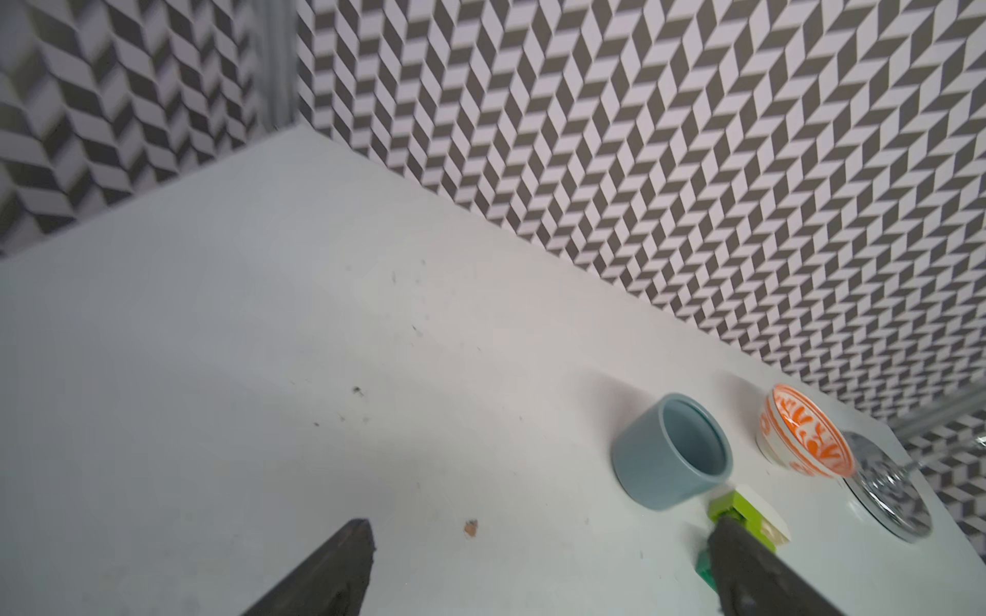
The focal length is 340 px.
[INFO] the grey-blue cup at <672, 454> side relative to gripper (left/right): right
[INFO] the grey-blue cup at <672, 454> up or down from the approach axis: down
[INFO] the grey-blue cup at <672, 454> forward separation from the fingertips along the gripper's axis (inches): 5.3
